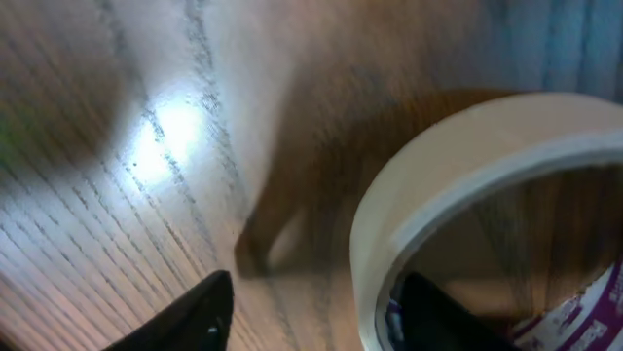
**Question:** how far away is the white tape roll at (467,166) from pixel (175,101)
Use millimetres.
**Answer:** It's about 67 mm.

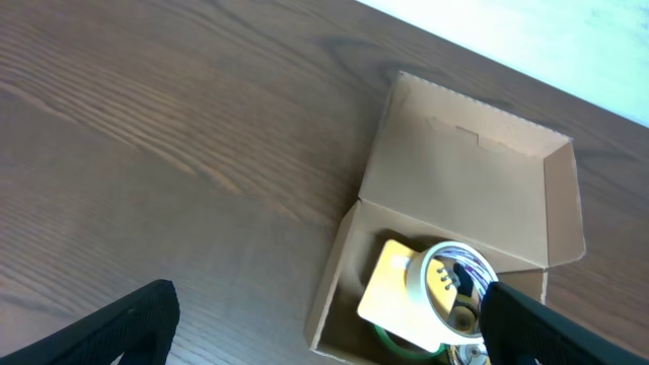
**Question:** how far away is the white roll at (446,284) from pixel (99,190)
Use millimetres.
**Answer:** It's about 376 mm.

